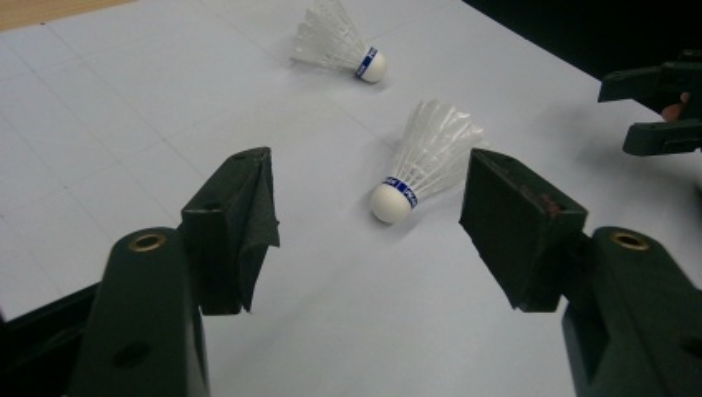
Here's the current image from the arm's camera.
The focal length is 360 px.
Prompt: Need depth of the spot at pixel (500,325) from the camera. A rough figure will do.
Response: 21cm

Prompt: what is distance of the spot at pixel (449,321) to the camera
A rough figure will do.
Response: 20cm

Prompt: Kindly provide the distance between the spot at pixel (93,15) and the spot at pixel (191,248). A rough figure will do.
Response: 32cm

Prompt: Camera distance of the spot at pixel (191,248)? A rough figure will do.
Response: 8cm

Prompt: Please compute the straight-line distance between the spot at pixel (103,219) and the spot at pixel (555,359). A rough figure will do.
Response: 26cm

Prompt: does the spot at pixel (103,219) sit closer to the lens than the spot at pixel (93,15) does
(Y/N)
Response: Y

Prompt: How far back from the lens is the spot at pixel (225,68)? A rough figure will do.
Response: 29cm

